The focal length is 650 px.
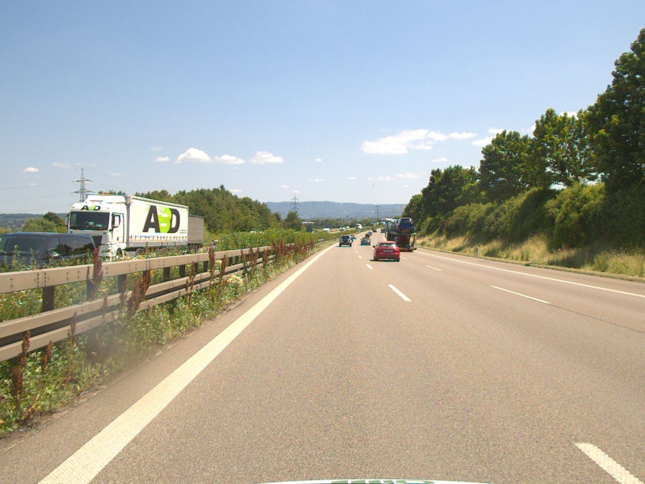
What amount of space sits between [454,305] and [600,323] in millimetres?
4030

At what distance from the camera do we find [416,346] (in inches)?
378

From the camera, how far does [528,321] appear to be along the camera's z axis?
12.8 meters

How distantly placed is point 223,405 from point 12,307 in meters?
3.03

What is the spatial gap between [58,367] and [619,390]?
19.1ft

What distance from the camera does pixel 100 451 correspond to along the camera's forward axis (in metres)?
4.83

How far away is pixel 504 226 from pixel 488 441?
2776 inches

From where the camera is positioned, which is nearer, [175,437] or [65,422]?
[175,437]

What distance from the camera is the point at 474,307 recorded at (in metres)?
15.4

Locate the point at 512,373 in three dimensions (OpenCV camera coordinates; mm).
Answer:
(2282, 1506, 7766)

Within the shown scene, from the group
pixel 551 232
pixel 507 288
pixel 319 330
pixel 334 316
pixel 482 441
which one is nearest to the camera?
pixel 482 441

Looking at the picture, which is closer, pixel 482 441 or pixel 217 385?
pixel 482 441

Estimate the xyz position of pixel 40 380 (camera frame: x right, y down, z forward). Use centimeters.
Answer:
(-255, 119, 600)

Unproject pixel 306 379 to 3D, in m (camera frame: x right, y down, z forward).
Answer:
(-0.18, 1.47, 7.30)

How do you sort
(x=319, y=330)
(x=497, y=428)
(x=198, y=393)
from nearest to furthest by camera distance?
1. (x=497, y=428)
2. (x=198, y=393)
3. (x=319, y=330)

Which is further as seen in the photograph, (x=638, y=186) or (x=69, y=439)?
(x=638, y=186)

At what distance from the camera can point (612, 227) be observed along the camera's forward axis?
43752 mm

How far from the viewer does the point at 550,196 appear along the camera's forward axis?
63117mm

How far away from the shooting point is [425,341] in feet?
33.1

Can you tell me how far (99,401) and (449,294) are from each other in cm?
1399

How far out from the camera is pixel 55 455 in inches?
186

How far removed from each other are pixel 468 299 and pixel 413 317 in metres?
4.51

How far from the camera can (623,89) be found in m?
42.8
